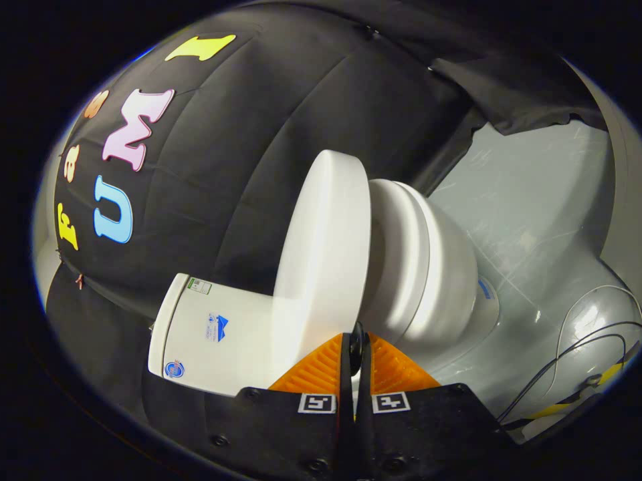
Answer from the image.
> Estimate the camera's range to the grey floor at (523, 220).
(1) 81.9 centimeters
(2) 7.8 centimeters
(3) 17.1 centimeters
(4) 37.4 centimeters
(4)
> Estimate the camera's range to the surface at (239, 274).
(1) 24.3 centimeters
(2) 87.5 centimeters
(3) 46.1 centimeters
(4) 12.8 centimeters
(2)
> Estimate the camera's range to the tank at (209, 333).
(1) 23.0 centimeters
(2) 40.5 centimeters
(2)
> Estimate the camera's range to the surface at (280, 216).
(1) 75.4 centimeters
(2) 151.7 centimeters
(1)
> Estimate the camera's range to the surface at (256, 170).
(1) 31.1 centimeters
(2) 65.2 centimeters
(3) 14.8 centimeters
(2)
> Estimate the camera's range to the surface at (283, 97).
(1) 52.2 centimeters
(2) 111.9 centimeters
(1)
